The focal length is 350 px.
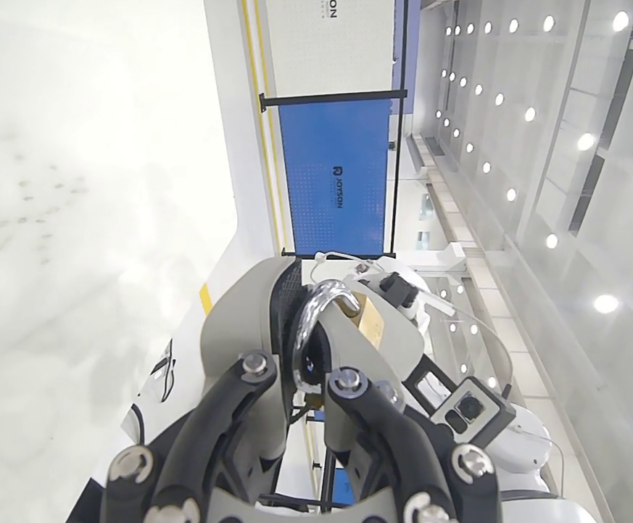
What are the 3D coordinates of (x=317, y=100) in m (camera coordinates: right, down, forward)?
(0.012, -1.334, 3.002)

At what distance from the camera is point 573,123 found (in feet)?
25.064

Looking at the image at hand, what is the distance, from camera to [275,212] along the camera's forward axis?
3.609 meters

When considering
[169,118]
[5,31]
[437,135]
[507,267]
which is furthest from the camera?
[437,135]

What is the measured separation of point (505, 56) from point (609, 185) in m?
4.820

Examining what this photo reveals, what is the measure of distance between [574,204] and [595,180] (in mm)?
610

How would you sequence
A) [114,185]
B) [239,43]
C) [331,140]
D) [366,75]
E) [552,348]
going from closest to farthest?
[114,185] < [239,43] < [366,75] < [331,140] < [552,348]

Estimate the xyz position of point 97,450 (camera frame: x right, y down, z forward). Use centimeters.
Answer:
(-21.6, 18.4, 31.4)

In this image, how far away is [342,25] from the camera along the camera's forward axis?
2681 mm

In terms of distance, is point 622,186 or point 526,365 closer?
point 622,186

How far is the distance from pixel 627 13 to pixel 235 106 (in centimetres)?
840.1

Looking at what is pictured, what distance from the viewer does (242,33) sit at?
2663mm

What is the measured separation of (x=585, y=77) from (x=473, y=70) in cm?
377.3

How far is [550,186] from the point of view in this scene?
8.152 m

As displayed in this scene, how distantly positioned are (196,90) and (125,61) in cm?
16.3

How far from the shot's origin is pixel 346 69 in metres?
2.851

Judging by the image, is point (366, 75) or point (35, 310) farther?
point (366, 75)

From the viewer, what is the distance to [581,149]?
24.370 feet

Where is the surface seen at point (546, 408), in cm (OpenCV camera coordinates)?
(510.4, 322.3, 729.5)

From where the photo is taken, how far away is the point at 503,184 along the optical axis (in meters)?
9.461

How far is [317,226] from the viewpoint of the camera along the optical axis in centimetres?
369.4

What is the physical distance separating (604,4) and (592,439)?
28.904 feet

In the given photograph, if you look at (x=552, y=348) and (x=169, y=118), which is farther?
(x=552, y=348)
